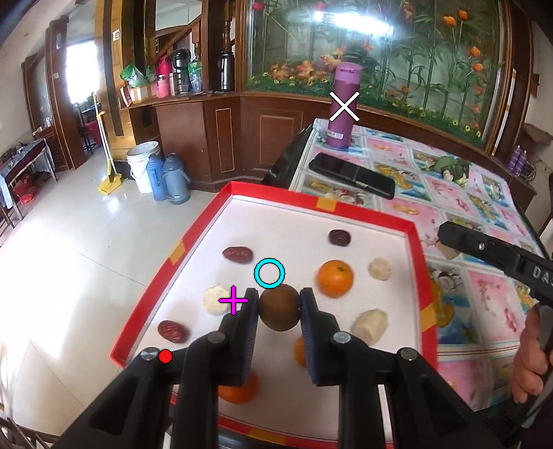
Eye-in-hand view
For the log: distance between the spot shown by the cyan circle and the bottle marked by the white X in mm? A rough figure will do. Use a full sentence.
The real-world distance between the spot shown by the cyan circle and the bottle marked by the white X is approximately 438 mm.
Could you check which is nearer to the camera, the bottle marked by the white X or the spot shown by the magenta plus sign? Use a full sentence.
In the depth comparison of the bottle marked by the white X and the spot shown by the magenta plus sign, the closer one is the spot shown by the magenta plus sign.
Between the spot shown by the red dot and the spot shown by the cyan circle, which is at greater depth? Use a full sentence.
Comparing the spot shown by the red dot with the spot shown by the cyan circle, the object at greater depth is the spot shown by the cyan circle.
